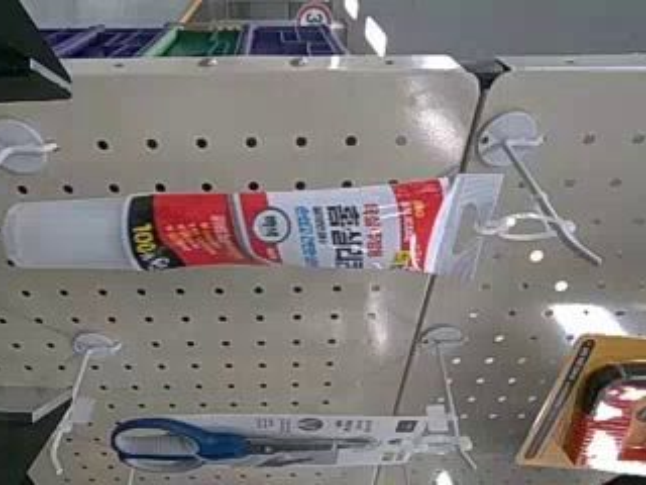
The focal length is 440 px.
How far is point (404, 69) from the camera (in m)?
0.232
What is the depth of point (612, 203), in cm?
28.0
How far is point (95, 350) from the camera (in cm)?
35.6
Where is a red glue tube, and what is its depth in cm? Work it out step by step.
Pixel: (382, 227)
Endpoints: (5, 225), (459, 225)
Span in pixels = 459 - 5 = 454 px
Real span ≈ 19.4 cm
Distance = focal length · real span / span in pixels = 440 · 19.4 / 454 = 18.8 cm
